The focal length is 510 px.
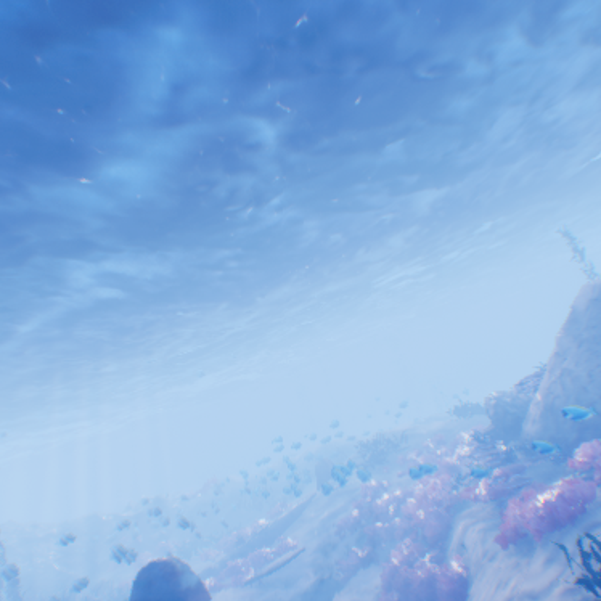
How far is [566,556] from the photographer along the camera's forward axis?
830cm

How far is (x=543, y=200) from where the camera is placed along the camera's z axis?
107ft

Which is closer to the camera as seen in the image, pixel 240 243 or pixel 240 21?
pixel 240 21

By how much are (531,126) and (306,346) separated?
40.4m

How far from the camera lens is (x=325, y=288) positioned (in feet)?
111

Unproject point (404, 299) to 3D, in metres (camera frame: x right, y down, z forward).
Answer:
(10.02, 0.24, 50.99)

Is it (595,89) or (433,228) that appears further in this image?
(433,228)

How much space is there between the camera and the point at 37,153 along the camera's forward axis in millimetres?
11296

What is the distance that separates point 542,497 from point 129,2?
38.9 feet

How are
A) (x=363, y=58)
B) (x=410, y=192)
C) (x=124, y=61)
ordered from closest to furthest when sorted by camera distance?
(x=124, y=61) → (x=363, y=58) → (x=410, y=192)

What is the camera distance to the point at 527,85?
1712 centimetres

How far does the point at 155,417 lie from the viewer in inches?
2901

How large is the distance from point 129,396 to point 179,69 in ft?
135

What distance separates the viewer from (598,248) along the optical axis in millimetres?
69089

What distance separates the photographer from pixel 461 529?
13733 millimetres

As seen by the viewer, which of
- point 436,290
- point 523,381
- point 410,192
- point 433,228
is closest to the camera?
point 523,381

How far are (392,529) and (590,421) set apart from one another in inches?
318

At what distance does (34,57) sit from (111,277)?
10850 mm

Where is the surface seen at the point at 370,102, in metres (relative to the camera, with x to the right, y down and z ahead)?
(1.83, -5.20, 14.49)

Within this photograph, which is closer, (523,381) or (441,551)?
(441,551)

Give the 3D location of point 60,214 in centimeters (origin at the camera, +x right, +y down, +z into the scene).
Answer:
(-645, -222, 1385)

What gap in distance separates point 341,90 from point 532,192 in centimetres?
2005

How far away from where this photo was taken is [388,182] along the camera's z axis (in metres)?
20.4
